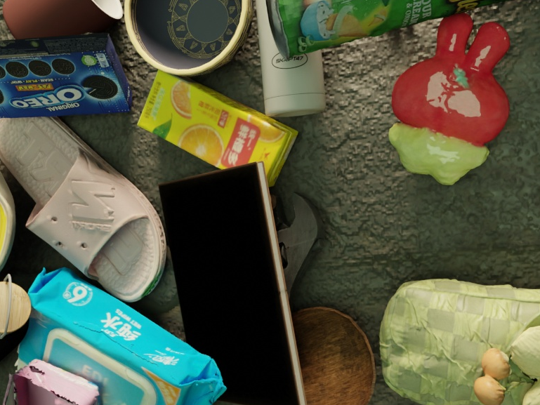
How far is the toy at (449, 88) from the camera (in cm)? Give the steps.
Edge pixels: (450, 16), (450, 185)
Actual size ~ 13.5 cm
Size in pixels = 185 - 16 = 169 px
Focal length ~ 640 px
Distance = focal length * actual size / size in pixels = 640 * 13.5 / 169 = 51.1 cm
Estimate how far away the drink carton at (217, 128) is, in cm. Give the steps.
Edge pixels: (147, 96), (285, 161)
Actual size ~ 13.8 cm
Size in pixels = sqrt((285 - 147)**2 + (161 - 96)**2) = 153 px
Distance = focal length * actual size / size in pixels = 640 * 13.8 / 153 = 57.7 cm
